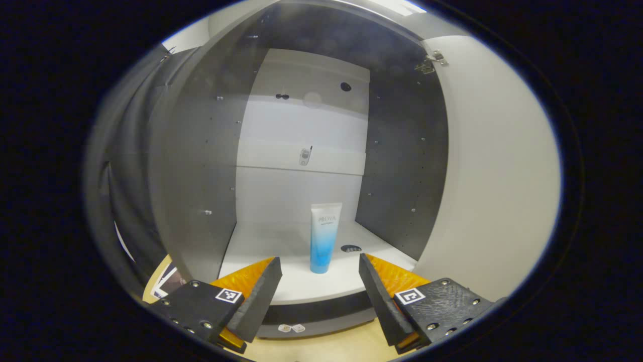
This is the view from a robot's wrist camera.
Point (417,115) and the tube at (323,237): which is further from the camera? The farther one is point (417,115).
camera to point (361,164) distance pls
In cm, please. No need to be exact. Approximately 52cm.
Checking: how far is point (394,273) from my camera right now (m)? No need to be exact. I'd estimate 0.10m.
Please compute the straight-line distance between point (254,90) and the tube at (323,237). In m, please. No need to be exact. My estimate is 0.48m.
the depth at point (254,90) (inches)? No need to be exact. That's 15in.
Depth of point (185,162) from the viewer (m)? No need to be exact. Point (185,162) sits about 0.11m away.
